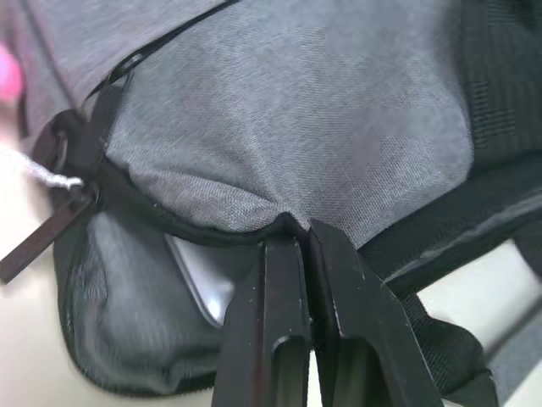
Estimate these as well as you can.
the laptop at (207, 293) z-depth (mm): 99
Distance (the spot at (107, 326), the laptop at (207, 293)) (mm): 35
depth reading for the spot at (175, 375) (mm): 103
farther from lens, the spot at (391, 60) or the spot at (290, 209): spot at (391, 60)
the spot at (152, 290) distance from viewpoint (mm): 103
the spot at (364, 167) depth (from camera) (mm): 104
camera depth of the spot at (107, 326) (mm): 105
